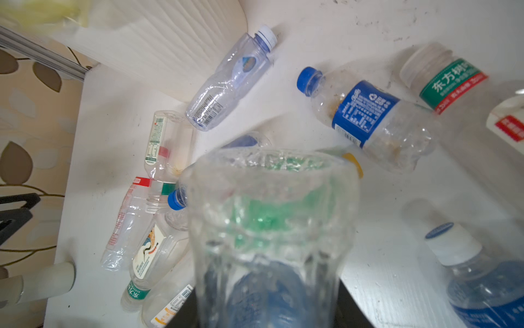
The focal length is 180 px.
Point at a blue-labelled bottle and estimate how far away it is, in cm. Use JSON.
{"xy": [388, 125], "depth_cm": 16.9}
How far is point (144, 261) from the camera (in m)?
0.263
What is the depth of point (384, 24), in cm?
24.3
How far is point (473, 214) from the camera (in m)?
0.176
